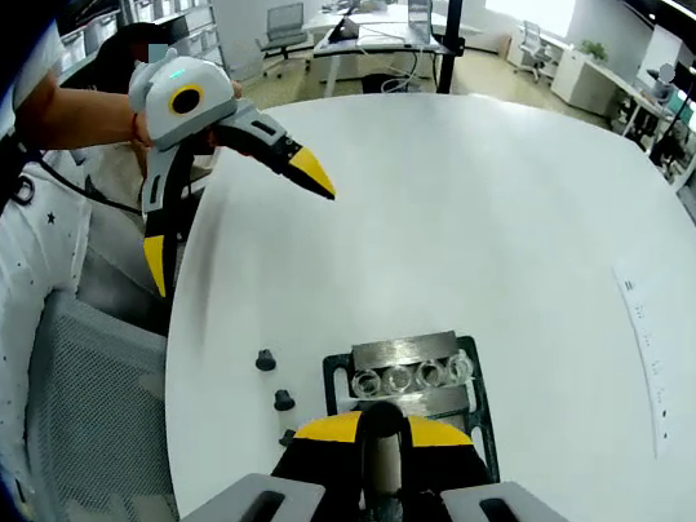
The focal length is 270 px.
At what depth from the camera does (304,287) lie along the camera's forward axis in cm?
26.8

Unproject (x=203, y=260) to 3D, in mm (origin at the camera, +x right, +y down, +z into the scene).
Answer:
(-176, -4, 300)

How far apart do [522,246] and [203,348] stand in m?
0.37

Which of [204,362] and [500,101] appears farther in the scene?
[500,101]

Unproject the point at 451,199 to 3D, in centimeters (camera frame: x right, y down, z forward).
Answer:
(12.6, -7.8, 31.6)

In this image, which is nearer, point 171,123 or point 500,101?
point 171,123

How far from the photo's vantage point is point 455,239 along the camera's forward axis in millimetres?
284

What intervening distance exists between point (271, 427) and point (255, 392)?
0.116 ft

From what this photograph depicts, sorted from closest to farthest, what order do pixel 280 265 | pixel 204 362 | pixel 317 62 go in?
pixel 204 362, pixel 280 265, pixel 317 62

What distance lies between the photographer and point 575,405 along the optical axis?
17.1 centimetres

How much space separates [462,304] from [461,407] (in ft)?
0.36

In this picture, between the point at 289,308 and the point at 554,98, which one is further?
the point at 554,98

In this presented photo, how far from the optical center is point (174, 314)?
0.870 ft

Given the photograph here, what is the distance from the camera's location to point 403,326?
0.783 ft

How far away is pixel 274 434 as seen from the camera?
0.642ft

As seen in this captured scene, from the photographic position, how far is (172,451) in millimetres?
185

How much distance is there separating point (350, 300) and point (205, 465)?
221 mm

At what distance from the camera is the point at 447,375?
17.0 cm

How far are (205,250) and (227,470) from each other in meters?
0.25

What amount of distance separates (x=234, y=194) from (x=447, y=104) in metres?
0.43

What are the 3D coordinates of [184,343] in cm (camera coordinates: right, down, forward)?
(-17.8, 8.2, 24.7)

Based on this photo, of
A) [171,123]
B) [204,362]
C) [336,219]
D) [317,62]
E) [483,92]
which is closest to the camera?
[171,123]

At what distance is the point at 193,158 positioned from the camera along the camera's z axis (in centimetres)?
21.6
